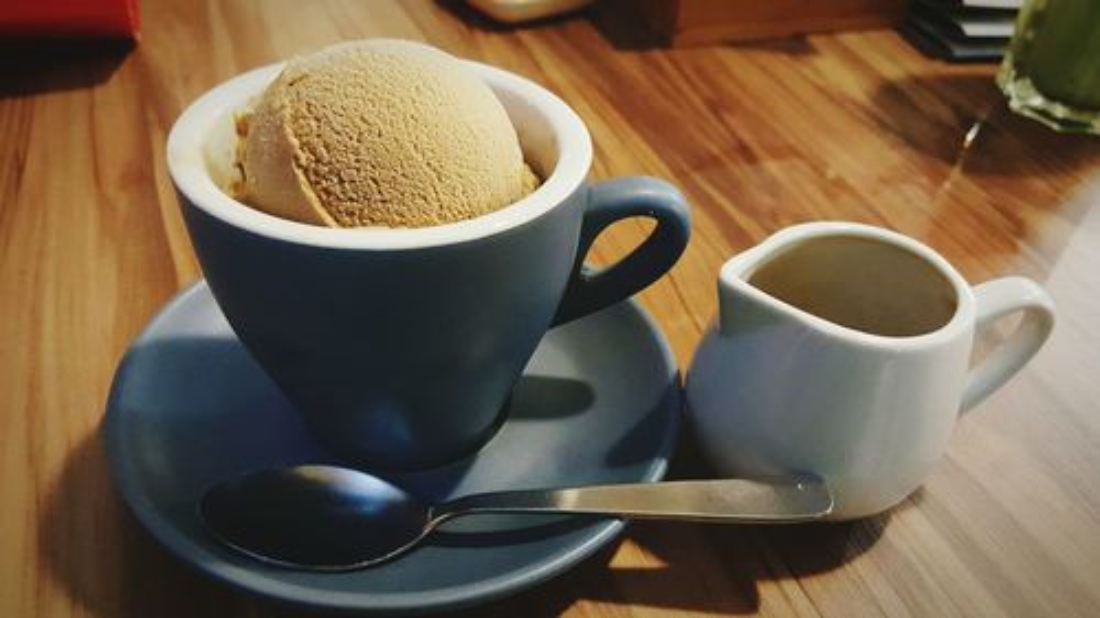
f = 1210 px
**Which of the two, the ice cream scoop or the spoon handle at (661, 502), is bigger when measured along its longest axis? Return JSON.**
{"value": "spoon handle"}

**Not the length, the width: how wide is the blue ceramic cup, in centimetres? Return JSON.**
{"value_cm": 10.0}

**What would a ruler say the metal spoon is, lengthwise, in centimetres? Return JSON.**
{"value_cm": 13.5}

